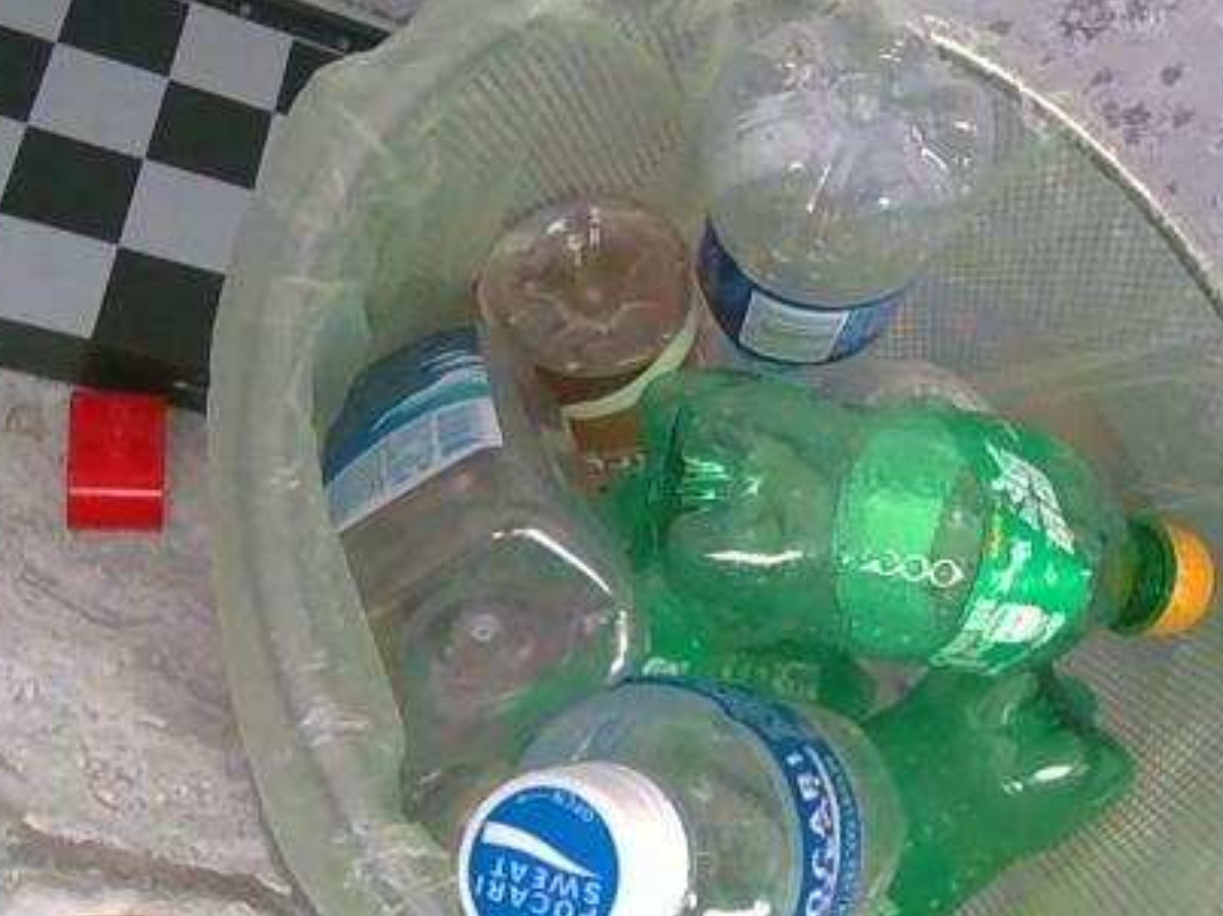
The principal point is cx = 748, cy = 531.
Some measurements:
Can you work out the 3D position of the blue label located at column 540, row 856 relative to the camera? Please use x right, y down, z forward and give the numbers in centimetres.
(-3.1, 4.8, 17.6)
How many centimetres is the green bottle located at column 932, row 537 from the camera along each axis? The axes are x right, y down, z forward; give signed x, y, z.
(4.1, 0.1, 26.3)
